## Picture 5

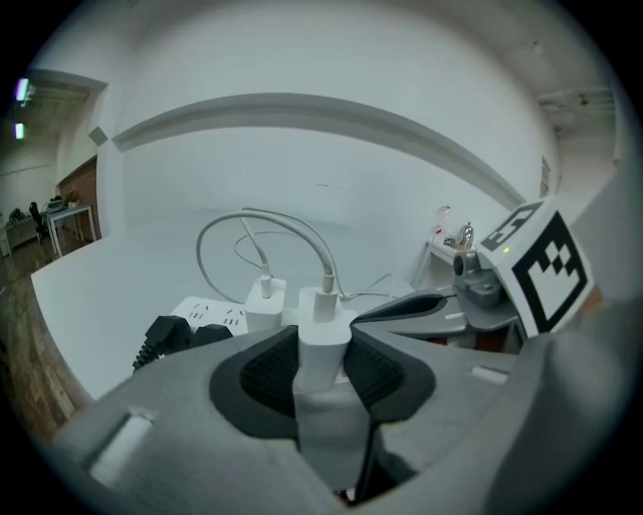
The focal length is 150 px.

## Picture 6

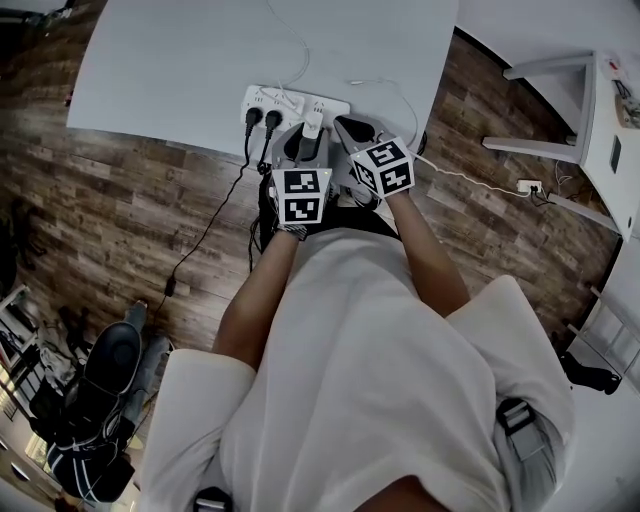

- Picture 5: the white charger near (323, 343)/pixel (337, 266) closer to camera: the white charger near (323, 343)
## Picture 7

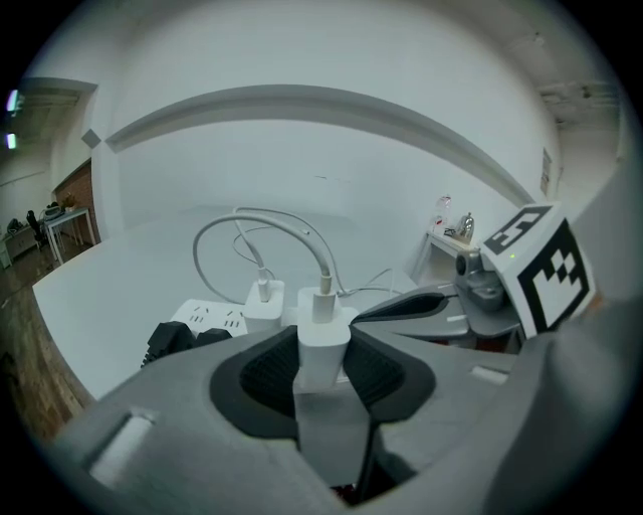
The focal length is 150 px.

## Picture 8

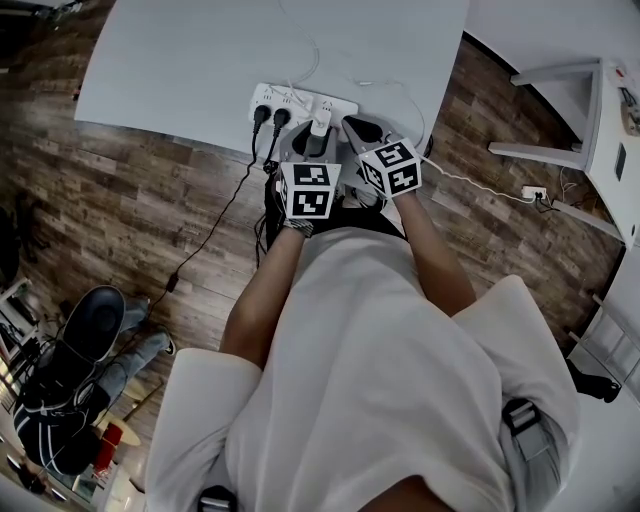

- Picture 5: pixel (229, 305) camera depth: 15.7 centimetres
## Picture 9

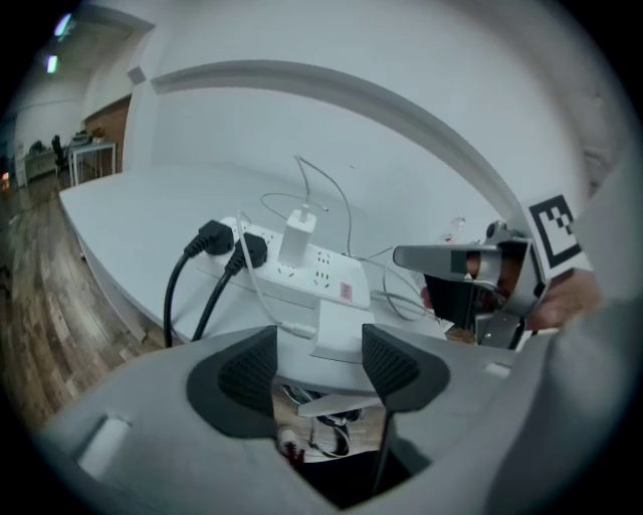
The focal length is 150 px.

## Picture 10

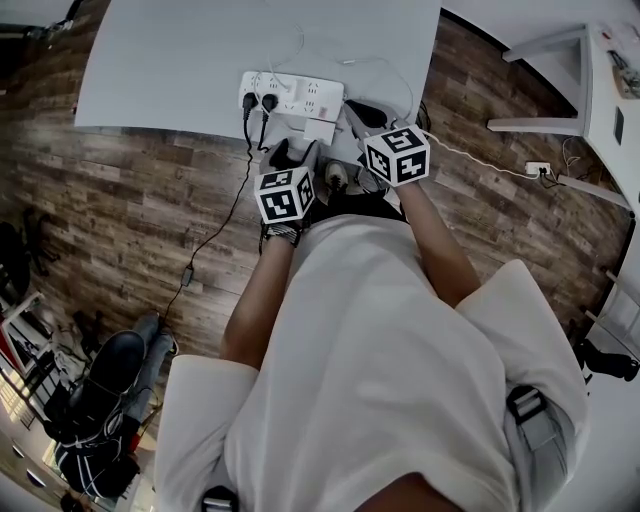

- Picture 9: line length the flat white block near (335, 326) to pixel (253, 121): 135.4 centimetres
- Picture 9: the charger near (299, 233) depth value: 16.1 centimetres
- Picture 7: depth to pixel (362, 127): 76.8 centimetres
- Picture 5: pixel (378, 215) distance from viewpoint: 99.9 centimetres
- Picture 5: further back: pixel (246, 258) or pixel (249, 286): pixel (246, 258)
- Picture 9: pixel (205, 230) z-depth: 13.8 centimetres
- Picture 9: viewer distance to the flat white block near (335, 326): 14.1 centimetres
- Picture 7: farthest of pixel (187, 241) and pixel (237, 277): pixel (187, 241)
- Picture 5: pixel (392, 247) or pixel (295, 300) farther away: pixel (392, 247)
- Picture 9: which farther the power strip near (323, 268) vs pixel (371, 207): pixel (371, 207)
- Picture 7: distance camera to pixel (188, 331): 10.6 centimetres
